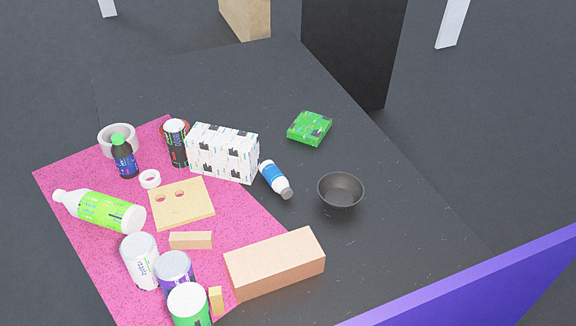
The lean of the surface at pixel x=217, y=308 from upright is 0°.
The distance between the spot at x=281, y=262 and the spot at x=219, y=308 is 15 centimetres.
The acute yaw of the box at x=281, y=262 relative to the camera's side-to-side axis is 23°.
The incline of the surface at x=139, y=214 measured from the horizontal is 90°.
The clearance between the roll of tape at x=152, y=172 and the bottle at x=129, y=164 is 2 centimetres.
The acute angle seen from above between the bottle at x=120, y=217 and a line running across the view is 20°.
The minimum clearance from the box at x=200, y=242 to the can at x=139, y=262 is 4 centimetres.
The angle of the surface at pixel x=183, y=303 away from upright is 90°.
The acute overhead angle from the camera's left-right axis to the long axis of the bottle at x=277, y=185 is 60°.
